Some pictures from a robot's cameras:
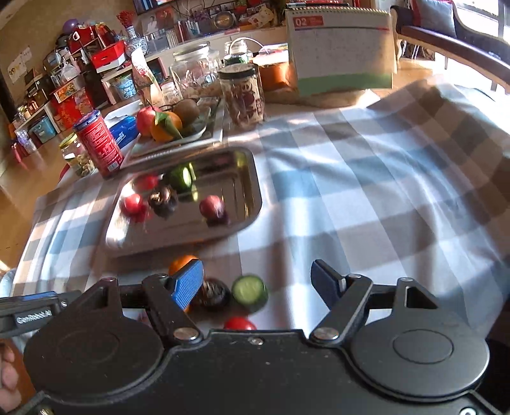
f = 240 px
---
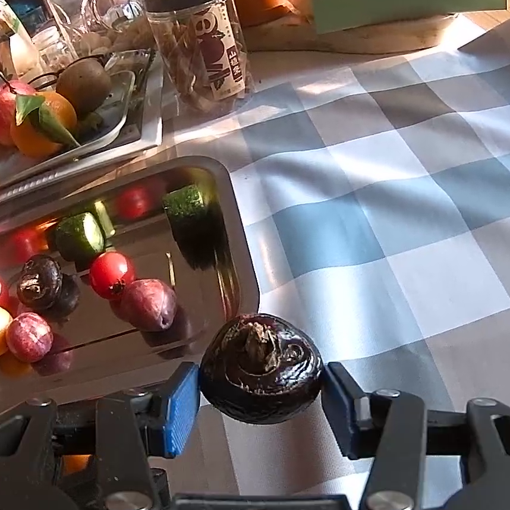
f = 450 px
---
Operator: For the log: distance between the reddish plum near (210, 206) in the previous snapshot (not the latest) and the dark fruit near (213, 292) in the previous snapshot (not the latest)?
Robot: 12.1 cm
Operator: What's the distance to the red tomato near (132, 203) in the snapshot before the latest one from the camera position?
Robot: 36.1 cm
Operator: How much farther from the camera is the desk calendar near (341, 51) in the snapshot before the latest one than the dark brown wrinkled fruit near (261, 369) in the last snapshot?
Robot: 27.8 cm
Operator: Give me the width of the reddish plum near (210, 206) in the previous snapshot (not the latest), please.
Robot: 3.6 cm
